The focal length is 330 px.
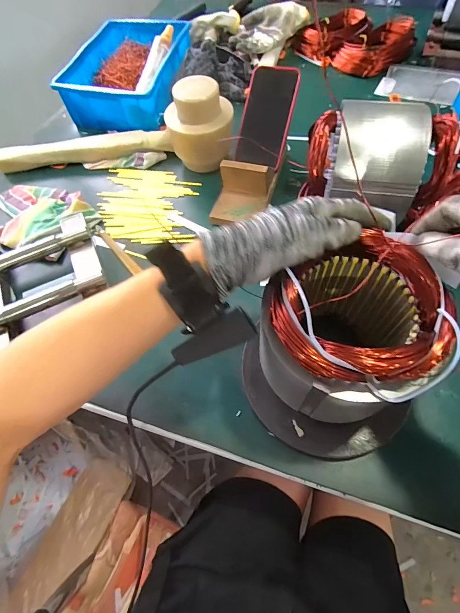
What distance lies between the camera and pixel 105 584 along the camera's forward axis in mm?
493

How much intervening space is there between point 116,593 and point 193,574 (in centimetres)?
15.4

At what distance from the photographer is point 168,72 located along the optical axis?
66.0cm

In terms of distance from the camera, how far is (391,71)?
0.705m

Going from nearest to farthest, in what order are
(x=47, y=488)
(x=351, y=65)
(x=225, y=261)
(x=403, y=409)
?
(x=225, y=261), (x=403, y=409), (x=351, y=65), (x=47, y=488)

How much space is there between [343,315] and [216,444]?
0.213 meters

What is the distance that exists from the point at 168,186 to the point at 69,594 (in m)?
0.638

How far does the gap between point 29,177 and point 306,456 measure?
705 mm

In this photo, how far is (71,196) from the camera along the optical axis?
0.561m

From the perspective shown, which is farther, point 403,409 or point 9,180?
point 9,180

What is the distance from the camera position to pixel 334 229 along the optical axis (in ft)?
0.844

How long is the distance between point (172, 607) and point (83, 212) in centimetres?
56.1

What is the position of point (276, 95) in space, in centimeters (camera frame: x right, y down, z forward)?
(9.7, -44.5, 69.7)

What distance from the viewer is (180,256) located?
0.243 m

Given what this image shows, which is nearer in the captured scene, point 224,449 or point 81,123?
point 224,449

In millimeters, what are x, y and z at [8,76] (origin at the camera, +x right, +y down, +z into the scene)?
(-809, -839, 1207)

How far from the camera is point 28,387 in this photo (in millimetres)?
211

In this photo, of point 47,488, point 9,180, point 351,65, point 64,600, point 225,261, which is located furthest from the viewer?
point 47,488

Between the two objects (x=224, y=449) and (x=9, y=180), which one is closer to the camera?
(x=224, y=449)

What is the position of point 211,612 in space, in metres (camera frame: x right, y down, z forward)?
(-0.021, 0.359, 0.387)

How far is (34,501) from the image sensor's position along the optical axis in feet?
2.663

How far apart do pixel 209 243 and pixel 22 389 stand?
155 millimetres

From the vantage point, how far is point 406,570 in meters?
0.860
